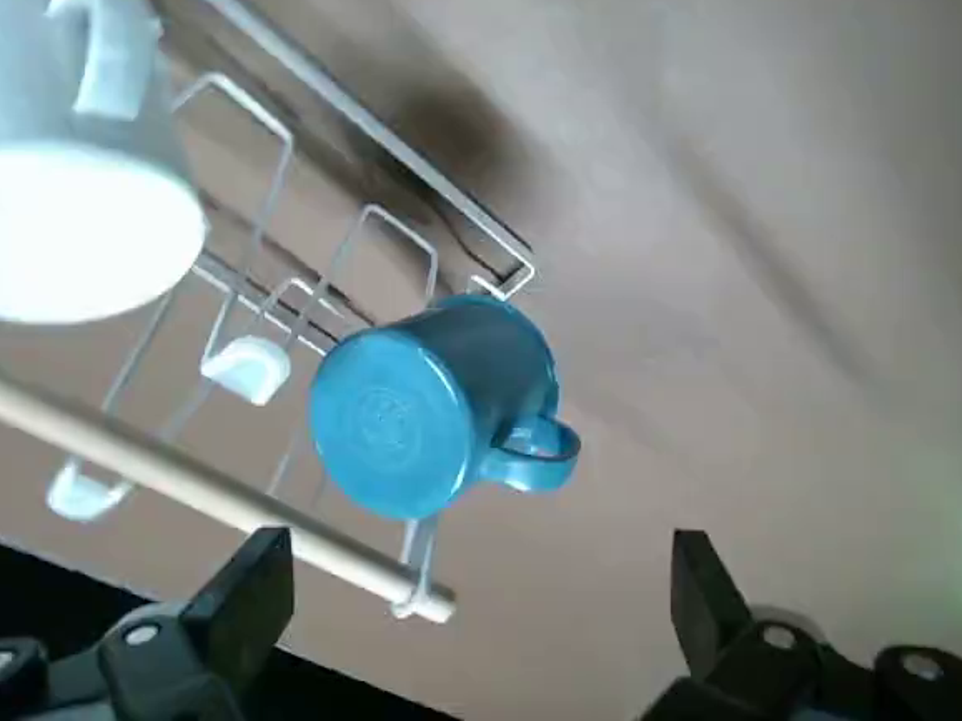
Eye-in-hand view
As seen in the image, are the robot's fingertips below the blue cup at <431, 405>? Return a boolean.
True
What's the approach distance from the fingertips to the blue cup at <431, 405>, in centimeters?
4.6 centimeters
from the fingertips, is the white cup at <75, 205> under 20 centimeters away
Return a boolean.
True
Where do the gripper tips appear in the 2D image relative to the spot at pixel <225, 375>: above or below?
Below
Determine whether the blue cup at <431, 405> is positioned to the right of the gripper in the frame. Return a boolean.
False
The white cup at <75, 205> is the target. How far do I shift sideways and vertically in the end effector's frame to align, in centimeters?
Left 9.8 centimeters, then up 8.0 centimeters
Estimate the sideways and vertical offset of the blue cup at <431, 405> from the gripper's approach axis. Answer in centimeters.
Left 2.0 centimeters, then up 2.2 centimeters
